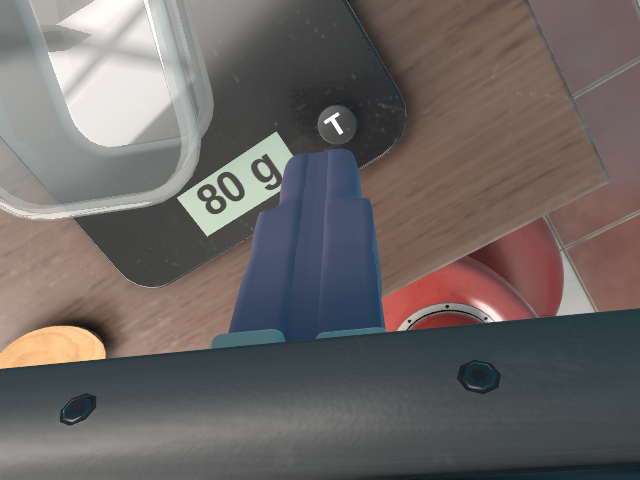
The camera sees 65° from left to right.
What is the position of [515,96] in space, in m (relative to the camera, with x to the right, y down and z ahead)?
(0.090, -0.066, 0.231)

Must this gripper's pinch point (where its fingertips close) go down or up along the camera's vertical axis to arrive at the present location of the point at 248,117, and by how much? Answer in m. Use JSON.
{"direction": "up", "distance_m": 0.037}

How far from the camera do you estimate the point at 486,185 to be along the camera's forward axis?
249 millimetres

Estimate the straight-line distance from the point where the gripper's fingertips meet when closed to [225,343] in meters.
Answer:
0.08

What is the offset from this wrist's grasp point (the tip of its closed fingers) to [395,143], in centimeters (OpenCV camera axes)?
(3.2, -2.6, 7.5)

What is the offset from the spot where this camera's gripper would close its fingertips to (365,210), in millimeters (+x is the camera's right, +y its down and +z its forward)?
(9, 11, -37)

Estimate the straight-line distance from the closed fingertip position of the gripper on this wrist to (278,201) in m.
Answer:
0.09

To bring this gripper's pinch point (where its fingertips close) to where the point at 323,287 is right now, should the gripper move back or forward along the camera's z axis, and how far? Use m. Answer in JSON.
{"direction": "back", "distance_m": 0.057}

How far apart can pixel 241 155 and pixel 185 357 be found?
17.5cm

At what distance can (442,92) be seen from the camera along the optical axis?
9.18 inches

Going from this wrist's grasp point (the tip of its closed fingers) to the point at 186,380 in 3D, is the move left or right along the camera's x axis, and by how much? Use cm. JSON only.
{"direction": "left", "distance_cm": 1.9}

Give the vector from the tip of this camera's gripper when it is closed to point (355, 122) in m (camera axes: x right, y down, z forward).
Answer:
(0.014, -0.034, 0.070)

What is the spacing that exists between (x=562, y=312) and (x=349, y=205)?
1.21 m

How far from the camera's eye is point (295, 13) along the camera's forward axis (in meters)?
0.21

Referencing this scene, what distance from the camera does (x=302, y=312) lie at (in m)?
0.09

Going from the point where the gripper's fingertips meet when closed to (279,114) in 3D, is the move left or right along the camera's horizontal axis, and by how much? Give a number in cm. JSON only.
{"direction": "left", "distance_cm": 2.0}

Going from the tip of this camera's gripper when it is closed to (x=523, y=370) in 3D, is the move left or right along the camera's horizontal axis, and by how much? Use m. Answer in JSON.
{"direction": "right", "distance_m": 0.022}

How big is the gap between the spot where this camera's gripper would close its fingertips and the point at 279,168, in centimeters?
8.7

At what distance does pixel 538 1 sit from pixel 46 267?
952 millimetres

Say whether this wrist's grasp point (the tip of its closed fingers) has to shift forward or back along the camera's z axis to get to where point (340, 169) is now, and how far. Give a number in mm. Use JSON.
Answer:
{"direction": "back", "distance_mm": 19}
